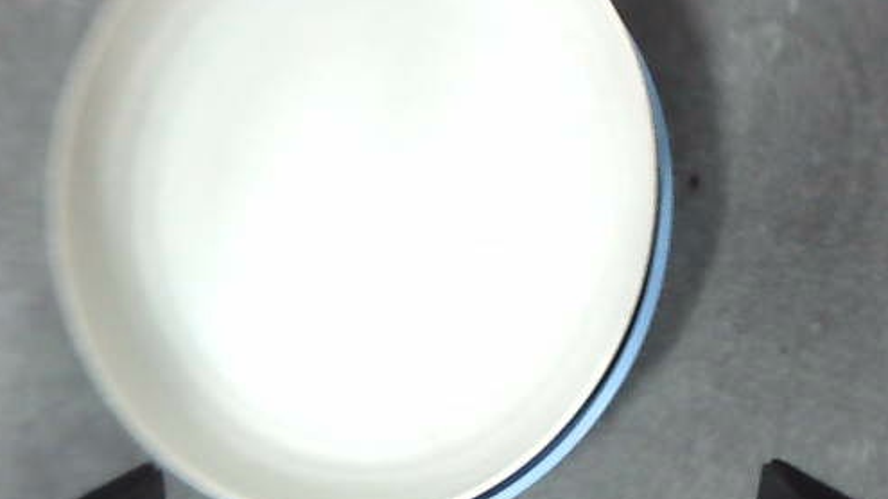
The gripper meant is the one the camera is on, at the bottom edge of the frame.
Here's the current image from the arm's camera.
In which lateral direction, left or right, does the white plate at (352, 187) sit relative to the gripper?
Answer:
Left.
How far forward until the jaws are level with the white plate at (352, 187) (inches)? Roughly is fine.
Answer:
7 in.
